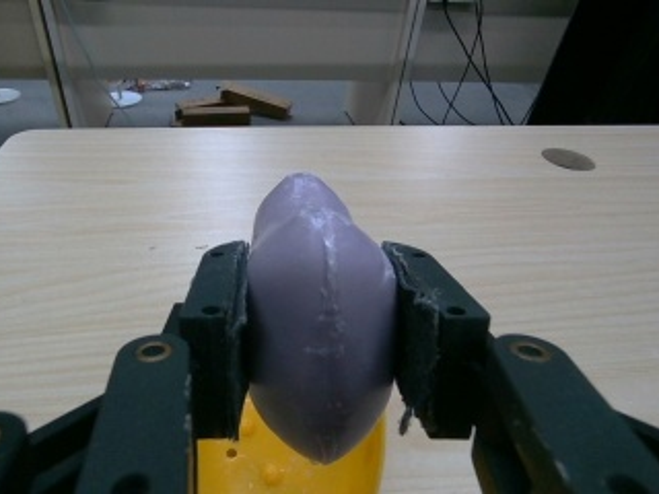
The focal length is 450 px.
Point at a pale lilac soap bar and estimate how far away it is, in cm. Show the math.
Pixel: (322, 283)
Edge pixels: (252, 318), (394, 318)
Size in pixels = 394 - 252 = 142 px
True size ≈ 2.7 cm
Distance from the camera = focal length · true size / size in pixels = 450 · 2.7 / 142 = 8.6 cm
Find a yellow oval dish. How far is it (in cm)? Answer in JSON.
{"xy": [250, 466], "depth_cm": 18.0}
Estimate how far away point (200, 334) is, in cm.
7.3
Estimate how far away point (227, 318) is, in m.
0.074
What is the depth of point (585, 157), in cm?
47.0
